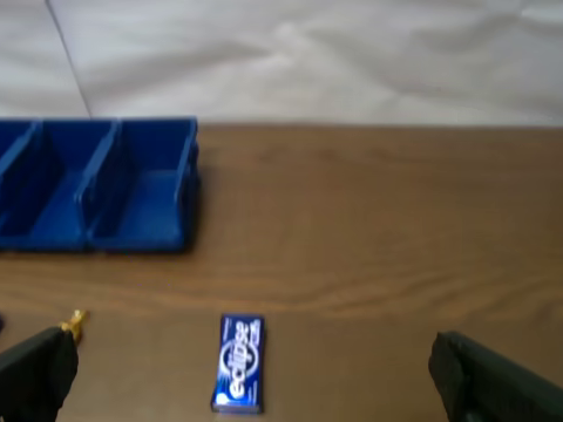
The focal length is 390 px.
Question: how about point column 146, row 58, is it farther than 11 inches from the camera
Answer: yes

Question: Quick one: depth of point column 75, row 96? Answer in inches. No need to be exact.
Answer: roughly 22 inches

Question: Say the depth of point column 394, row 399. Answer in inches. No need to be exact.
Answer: roughly 12 inches

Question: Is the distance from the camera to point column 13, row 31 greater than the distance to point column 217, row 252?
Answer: yes

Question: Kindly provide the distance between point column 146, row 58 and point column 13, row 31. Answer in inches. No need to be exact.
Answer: roughly 7 inches

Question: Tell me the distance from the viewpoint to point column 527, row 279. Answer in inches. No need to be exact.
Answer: roughly 16 inches

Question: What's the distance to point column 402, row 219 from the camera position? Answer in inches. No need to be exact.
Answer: roughly 18 inches

